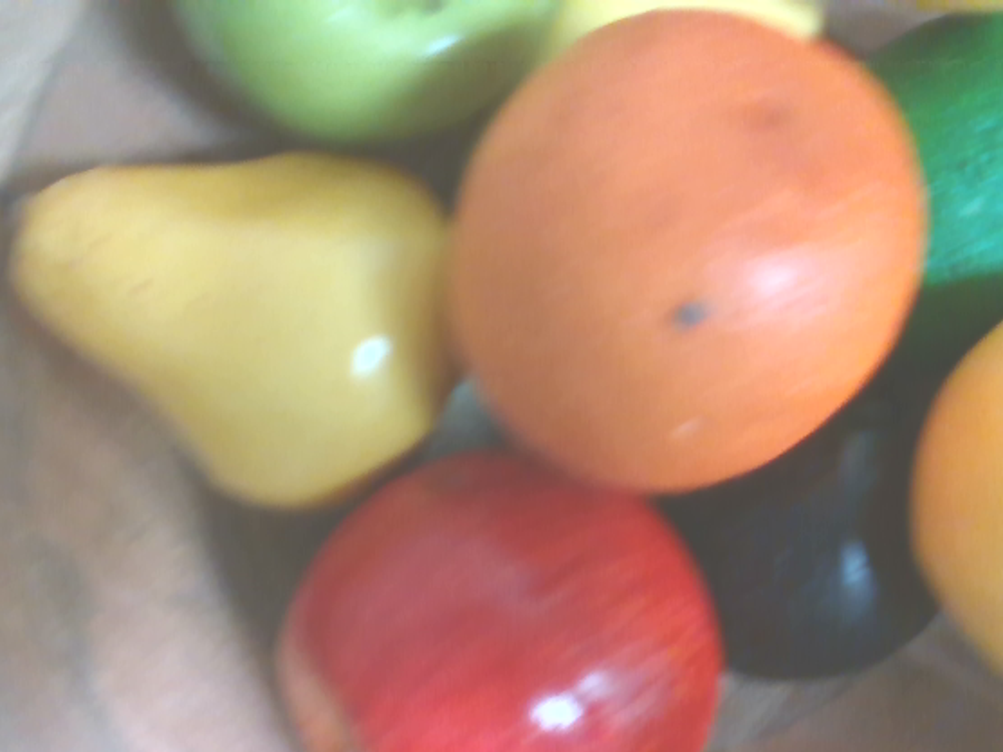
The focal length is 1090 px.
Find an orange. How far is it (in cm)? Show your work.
Location: (691, 226)
Opposite edges: (458, 212), (913, 291)
Span in the image = sqrt((913 - 458)^2 + (291 - 212)^2) = 462 px
Actual span: about 7.0 cm
Distance = focal length * actual span / span in the image = 1090 * 7.0 / 462 = 16.5 cm
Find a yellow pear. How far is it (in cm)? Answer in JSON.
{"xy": [258, 296], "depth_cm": 19.6}
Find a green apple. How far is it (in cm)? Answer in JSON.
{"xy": [347, 71], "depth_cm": 19.4}
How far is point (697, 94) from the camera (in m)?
0.158
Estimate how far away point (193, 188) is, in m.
0.206
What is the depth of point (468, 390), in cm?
21.4
